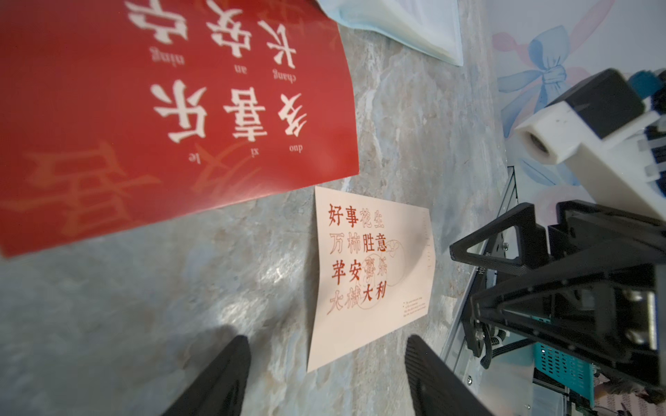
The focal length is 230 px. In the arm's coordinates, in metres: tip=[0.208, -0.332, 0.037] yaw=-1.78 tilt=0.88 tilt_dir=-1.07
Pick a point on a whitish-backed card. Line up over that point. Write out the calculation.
Whitish-backed card: at (375, 234)
Where the gripper would land: (292, 323)
Gap right in the image ~ 0.068 m
Gap up in the image ~ 0.039 m
Image right, in the arm's axes = (cos(yaw), sin(yaw)) = (cos(-1.78), sin(-1.78)) = (-0.208, -0.978)
Image up, in the arm's axes = (-sin(yaw), cos(yaw)) = (0.978, -0.208)
Move = gap right * image right + gap up * image up = 0.068 * (-0.208, -0.978) + 0.039 * (0.978, -0.208) = (0.024, -0.075) m
Target = tip + move = (0.208, -0.332) + (0.024, -0.075) = (0.232, -0.407) m
Distance to move = sqrt(0.024**2 + (-0.075)**2) = 0.079 m
Already lined up (within 0.02 m)? 0.079 >= 0.02, so no
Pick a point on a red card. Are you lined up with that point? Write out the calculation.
Red card: at (174, 107)
Where the gripper would land: (292, 323)
Gap right in the image ~ -0.053 m
Gap up in the image ~ 0.084 m
Image right, in the arm's axes = (cos(yaw), sin(yaw)) = (cos(-1.78), sin(-1.78)) = (-0.208, -0.978)
Image up, in the arm's axes = (-sin(yaw), cos(yaw)) = (0.978, -0.208)
Move = gap right * image right + gap up * image up = -0.053 * (-0.208, -0.978) + 0.084 * (0.978, -0.208) = (0.093, 0.034) m
Target = tip + move = (0.208, -0.332) + (0.093, 0.034) = (0.301, -0.298) m
Distance to move = sqrt(0.093**2 + 0.034**2) = 0.099 m
Lined up (within 0.02 m)? 0.099 >= 0.02, so no
